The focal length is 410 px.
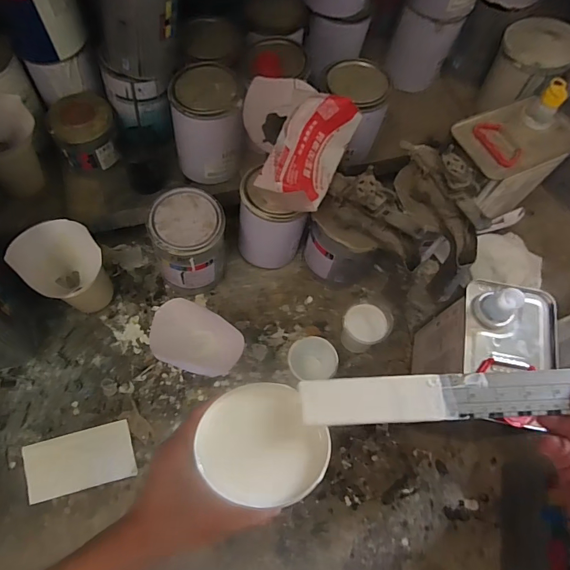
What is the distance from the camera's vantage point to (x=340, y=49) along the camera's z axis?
2.493 feet

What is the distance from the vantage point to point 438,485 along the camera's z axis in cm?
59.0

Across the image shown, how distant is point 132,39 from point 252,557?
0.710 m

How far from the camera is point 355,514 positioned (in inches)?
21.81

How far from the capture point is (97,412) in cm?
56.4

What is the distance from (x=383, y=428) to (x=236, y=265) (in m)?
0.352

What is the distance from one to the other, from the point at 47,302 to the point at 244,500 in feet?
1.714

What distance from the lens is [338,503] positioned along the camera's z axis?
56.0 cm

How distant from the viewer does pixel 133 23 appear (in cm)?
55.1

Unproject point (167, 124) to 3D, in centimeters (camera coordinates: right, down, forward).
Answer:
(-19.1, -24.5, 67.1)

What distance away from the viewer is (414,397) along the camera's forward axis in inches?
11.55

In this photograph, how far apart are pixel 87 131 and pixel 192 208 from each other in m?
0.214

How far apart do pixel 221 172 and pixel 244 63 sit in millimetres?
161

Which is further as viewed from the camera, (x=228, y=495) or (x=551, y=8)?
(x=551, y=8)

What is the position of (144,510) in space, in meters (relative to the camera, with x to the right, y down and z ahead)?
(-0.105, 0.168, 0.274)

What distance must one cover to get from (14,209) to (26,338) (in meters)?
0.228

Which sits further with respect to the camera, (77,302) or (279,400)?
(77,302)

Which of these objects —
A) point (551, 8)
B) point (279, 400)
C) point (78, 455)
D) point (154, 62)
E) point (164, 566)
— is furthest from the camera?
point (551, 8)

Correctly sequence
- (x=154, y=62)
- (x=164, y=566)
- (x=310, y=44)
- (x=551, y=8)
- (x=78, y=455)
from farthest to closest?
(x=551, y=8) > (x=310, y=44) > (x=154, y=62) > (x=78, y=455) > (x=164, y=566)

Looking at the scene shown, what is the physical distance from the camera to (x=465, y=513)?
0.578 metres

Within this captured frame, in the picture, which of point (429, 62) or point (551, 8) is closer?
point (429, 62)

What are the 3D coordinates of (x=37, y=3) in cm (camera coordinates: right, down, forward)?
(-31.8, -35.0, 54.2)

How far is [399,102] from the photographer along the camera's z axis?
0.877m
